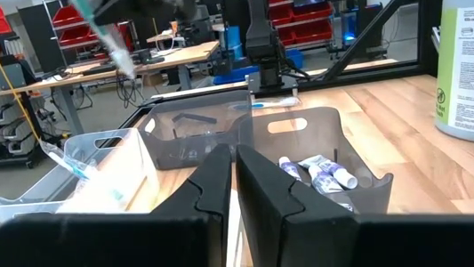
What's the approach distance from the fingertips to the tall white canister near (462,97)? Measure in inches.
It's 10.9 inches.
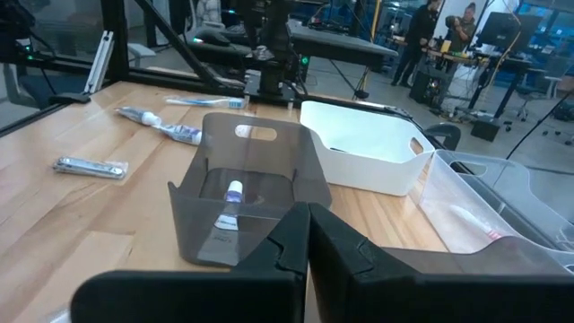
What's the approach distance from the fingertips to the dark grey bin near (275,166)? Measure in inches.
It's 11.9 inches.
